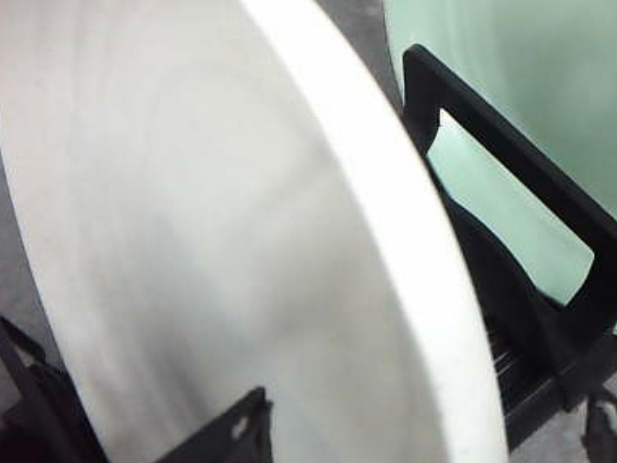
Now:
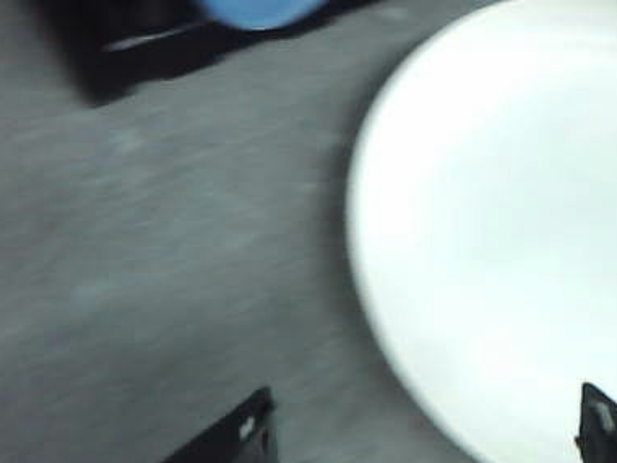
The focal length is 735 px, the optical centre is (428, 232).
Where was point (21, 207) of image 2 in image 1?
out of view
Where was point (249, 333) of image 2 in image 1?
out of view
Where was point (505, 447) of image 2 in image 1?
out of view
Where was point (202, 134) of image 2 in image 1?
out of view
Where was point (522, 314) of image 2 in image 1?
out of view
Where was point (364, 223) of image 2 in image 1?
out of view
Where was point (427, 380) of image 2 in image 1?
out of view
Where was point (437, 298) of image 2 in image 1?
out of view
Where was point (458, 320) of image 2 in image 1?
out of view
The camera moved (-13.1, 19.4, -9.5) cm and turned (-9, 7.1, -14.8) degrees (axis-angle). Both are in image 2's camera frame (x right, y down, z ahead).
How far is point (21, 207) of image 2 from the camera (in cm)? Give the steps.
In image 1: out of view, so can't triangulate
Depth ≈ 27.2 cm
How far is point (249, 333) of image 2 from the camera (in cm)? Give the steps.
In image 1: out of view, so can't triangulate
Depth ≈ 27.2 cm
